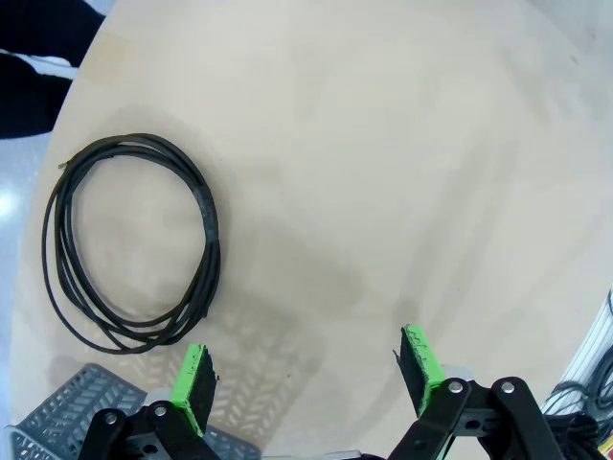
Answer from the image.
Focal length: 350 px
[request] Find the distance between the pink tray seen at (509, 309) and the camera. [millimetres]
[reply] This image doesn't seem to have a pink tray in it.
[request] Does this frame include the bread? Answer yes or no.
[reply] no
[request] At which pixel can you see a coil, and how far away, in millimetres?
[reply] (132, 241), 258 millimetres
